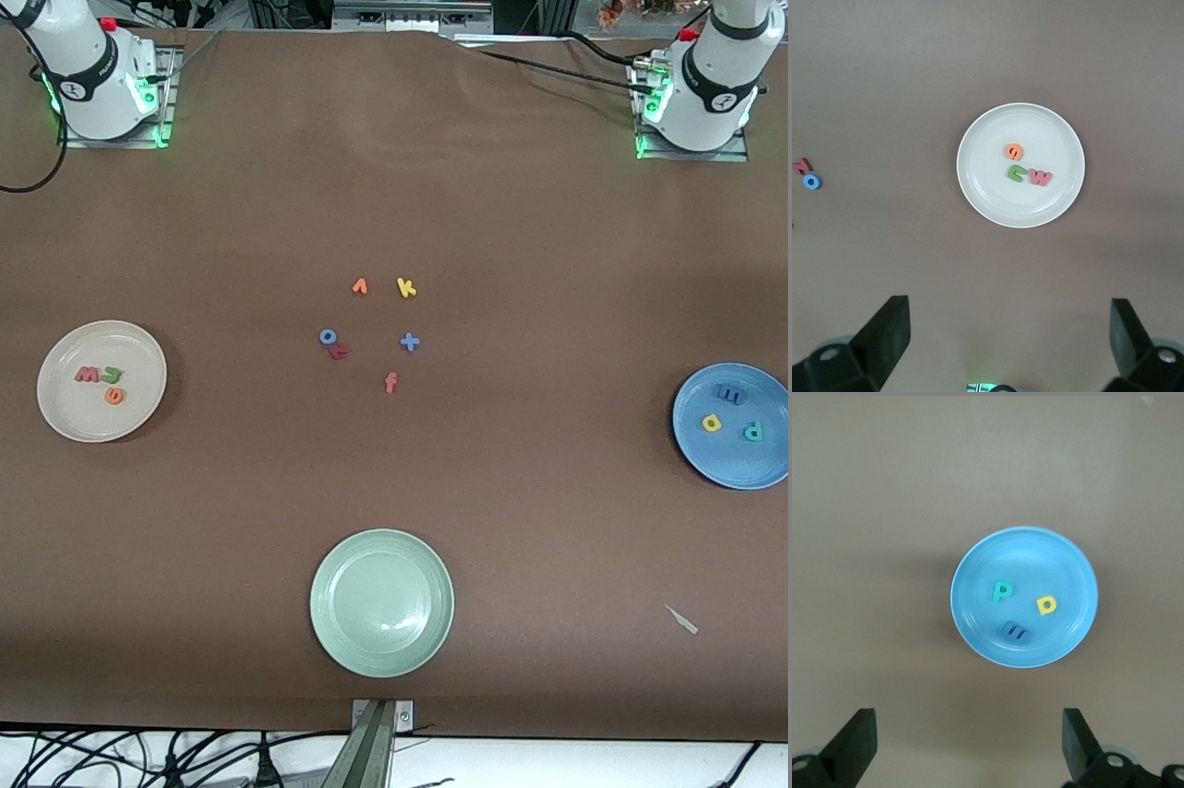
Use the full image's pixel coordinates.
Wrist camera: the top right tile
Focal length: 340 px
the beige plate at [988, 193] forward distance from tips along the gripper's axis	40 cm
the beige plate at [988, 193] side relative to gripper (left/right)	Left
